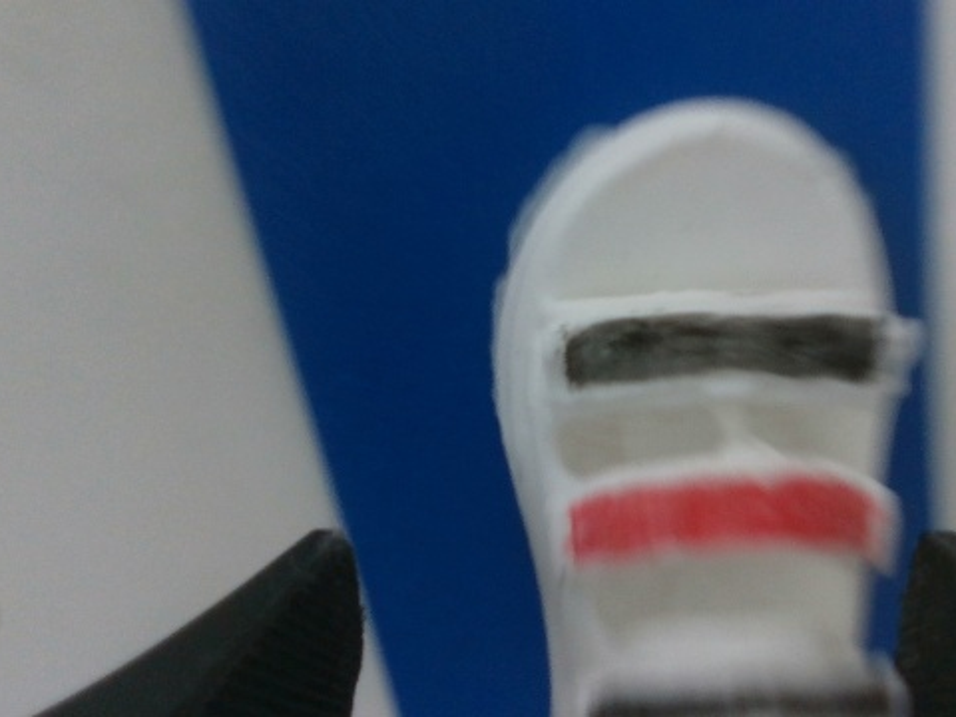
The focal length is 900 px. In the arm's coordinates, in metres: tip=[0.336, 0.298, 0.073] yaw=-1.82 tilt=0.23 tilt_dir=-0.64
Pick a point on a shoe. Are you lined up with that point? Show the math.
Shoe: at (714, 401)
Where the gripper would land: (615, 545)
Offset right in the picture ≈ 0.018 m
Offset up in the picture ≈ 0.020 m
Picture right, in the arm's axes = (cos(yaw), sin(yaw)) = (cos(-1.82), sin(-1.82)) = (-0.247, -0.969)
Picture up, in the arm's axes = (-sin(yaw), cos(yaw)) = (0.969, -0.247)
Move = offset right × picture right + offset up × picture up = 0.018 × (-0.247, -0.969) + 0.020 × (0.969, -0.247) = (0.015, -0.022) m
New position = tip + move = (0.336, 0.298) + (0.015, -0.022) = (0.351, 0.276) m
Distance to move = √(0.015² + (-0.022)²) = 0.027 m
Lined up (within 0.02 m)? 0.027 ≥ 0.02, so no
